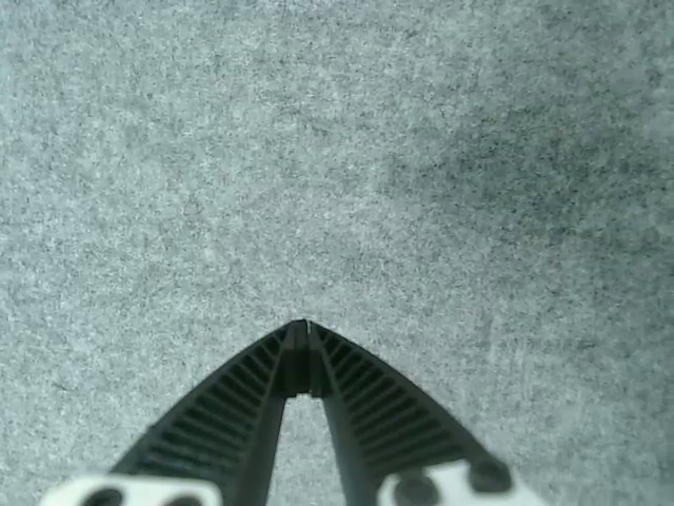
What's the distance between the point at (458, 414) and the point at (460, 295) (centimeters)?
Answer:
5.6 centimeters
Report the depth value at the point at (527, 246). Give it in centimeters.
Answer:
21.2 centimeters
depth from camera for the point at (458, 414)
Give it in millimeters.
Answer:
224 millimeters
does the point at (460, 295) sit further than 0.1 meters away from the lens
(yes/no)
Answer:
Yes
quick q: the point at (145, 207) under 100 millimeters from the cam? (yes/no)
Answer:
No
